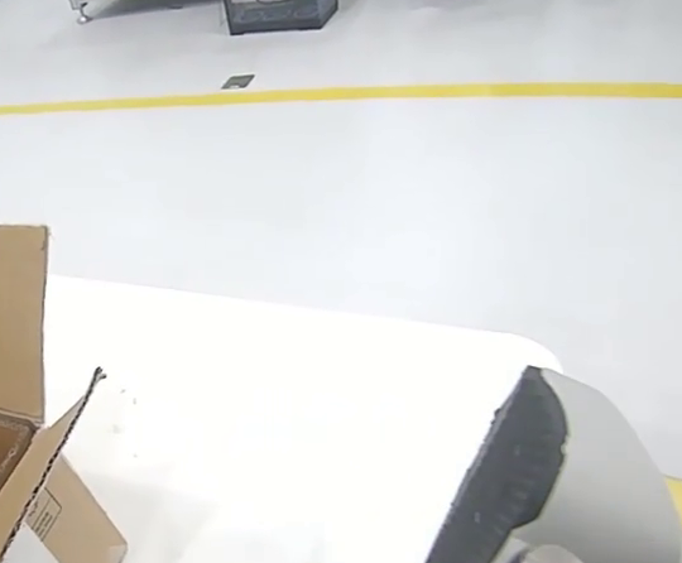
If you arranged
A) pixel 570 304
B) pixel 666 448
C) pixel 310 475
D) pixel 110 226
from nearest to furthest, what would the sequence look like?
pixel 310 475
pixel 666 448
pixel 570 304
pixel 110 226

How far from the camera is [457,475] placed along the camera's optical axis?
0.467 metres

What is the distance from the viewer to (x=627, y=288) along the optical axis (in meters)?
1.519

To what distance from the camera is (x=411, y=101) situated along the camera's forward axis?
2293 millimetres

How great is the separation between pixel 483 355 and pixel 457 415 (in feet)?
0.227

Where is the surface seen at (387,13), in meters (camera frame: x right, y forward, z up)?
(0.175, 2.952, 1.174)

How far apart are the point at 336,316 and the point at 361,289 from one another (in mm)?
981

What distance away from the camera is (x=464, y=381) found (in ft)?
1.754

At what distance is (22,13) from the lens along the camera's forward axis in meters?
3.955

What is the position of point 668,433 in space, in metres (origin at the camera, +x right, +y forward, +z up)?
(0.596, 1.211, -0.283)

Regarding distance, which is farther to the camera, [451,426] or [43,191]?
[43,191]

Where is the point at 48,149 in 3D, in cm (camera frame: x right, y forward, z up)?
(-120.2, 239.4, 55.5)

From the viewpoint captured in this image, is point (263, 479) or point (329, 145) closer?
point (263, 479)

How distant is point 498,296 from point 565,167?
1.879ft

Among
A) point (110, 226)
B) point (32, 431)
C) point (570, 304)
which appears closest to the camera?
point (32, 431)

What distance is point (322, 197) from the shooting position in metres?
1.909

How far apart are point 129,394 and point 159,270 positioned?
3.988 ft

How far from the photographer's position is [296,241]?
1756 mm

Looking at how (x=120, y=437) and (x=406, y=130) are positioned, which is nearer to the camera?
(x=120, y=437)

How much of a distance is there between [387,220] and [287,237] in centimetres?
28.1

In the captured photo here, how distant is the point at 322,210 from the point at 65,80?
6.143 feet

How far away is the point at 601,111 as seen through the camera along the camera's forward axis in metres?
2.110

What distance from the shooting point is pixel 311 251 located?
1722 millimetres
